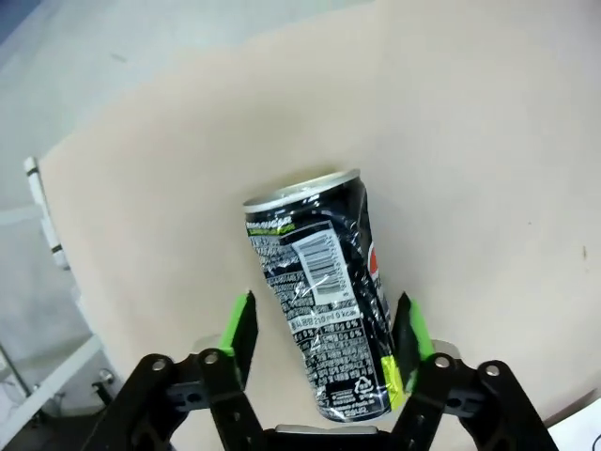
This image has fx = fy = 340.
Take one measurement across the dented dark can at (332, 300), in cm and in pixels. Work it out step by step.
Physical span: about 4.3 cm
Edge pixels: (285, 312), (382, 288)
Apparent span = sqrt((382 - 285)^2 + (312 - 288)^2) = 100 px
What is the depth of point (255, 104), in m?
0.162
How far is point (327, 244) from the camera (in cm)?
12.9
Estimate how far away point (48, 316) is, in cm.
109.2
